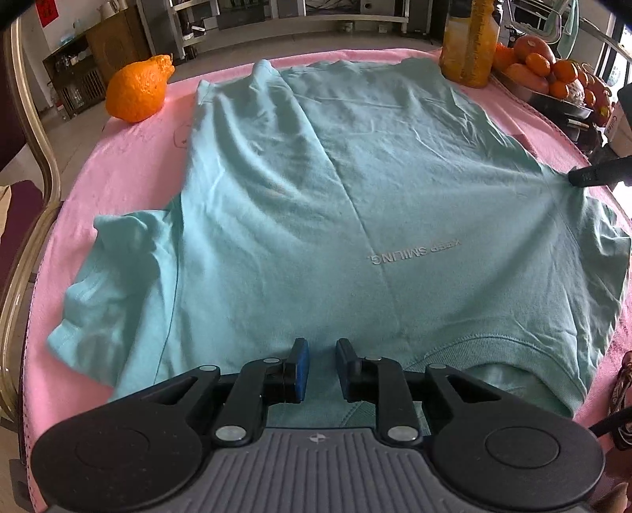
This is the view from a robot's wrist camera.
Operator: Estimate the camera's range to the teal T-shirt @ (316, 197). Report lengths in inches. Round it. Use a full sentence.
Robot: The teal T-shirt @ (316, 197) lies at roughly 8 inches from the camera.
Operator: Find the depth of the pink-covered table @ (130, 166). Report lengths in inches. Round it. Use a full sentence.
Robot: Relative to the camera, the pink-covered table @ (130, 166) sits at a depth of 11 inches.
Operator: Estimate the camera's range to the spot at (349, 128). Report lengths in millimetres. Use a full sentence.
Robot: From where the picture was taken, the spot at (349, 128) is about 261 millimetres away.
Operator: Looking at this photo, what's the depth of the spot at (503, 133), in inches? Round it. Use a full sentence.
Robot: Seen from the camera, the spot at (503, 133) lies at a depth of 10 inches.
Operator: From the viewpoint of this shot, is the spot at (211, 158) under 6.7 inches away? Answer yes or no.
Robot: No.
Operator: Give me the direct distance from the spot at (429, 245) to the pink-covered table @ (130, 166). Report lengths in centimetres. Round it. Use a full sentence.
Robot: In the real scene, the spot at (429, 245) and the pink-covered table @ (130, 166) are separated by 32 centimetres, point to point.
